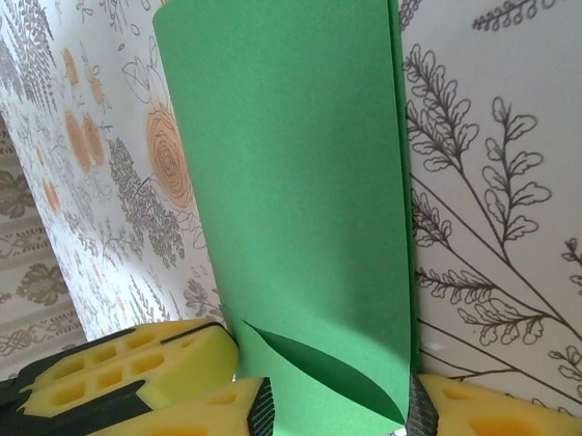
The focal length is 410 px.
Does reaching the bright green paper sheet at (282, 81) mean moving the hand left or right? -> left
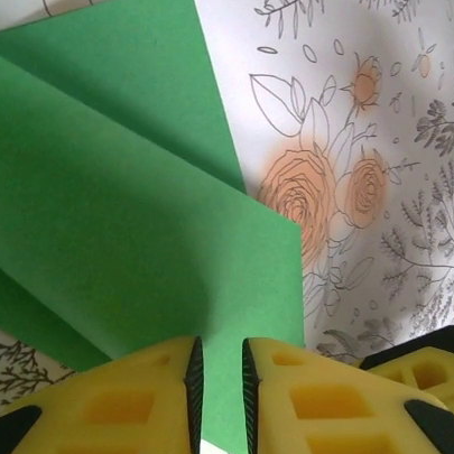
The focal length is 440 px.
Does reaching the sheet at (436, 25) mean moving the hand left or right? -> right
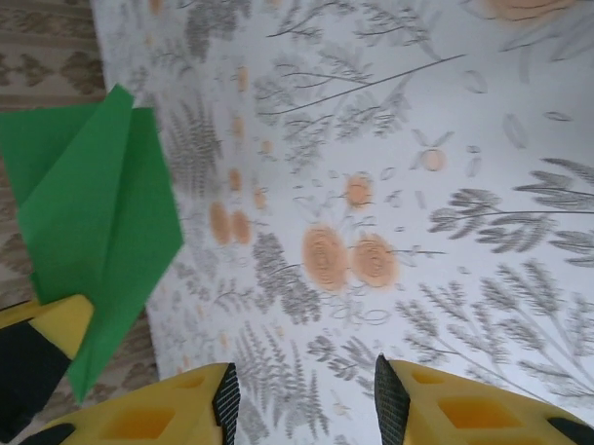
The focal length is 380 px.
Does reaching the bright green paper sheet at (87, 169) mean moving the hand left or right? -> left
